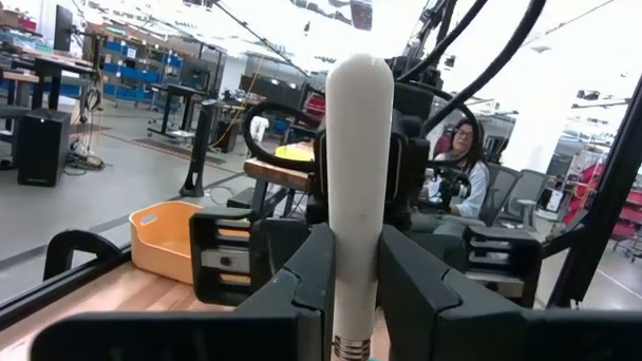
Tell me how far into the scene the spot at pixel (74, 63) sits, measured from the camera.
3.852 meters
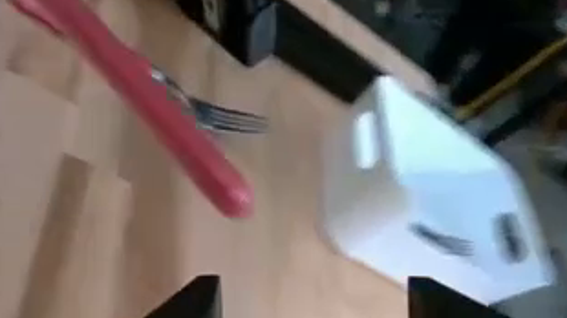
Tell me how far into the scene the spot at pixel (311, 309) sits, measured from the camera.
0.398 meters
